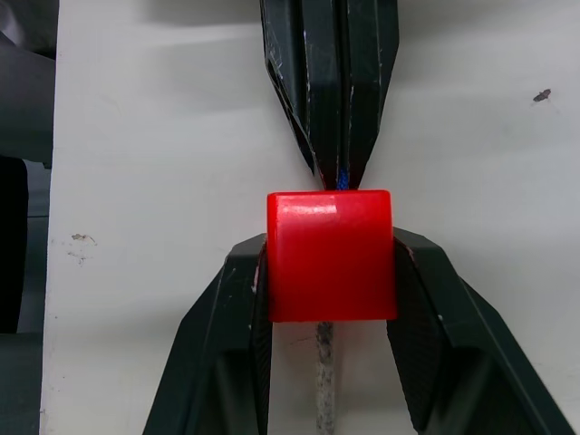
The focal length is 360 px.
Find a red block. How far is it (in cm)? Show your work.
Location: (331, 245)
Edge pixels: (328, 191), (332, 319)
Span in pixels = √((332 − 328)² + (319 − 191)²) = 128 px
True span ≈ 2.9 cm
Depth = focal length × true span ÷ span in pixels = 360 × 2.9 ÷ 128 = 8.2 cm
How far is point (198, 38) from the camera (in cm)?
12.2
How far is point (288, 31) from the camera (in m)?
0.083
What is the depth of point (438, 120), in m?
0.113
